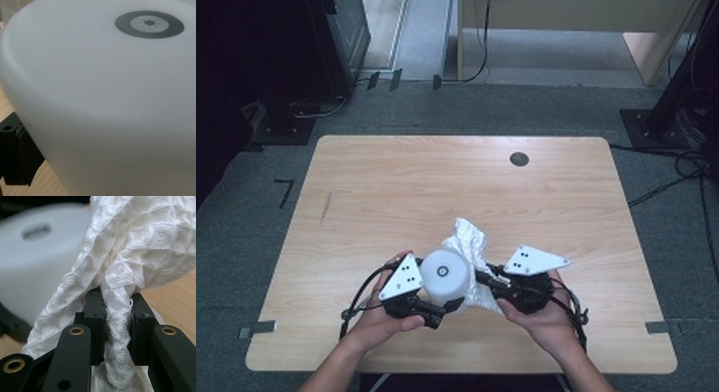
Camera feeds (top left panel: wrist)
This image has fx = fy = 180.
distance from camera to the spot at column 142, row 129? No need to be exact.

4 centimeters

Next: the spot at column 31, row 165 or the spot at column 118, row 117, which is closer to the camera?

the spot at column 118, row 117

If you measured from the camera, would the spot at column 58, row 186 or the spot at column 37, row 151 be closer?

the spot at column 37, row 151

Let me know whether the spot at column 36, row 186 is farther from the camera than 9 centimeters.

yes

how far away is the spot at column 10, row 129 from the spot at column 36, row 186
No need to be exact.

12 centimeters

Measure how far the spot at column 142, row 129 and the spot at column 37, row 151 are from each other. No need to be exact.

6 centimeters

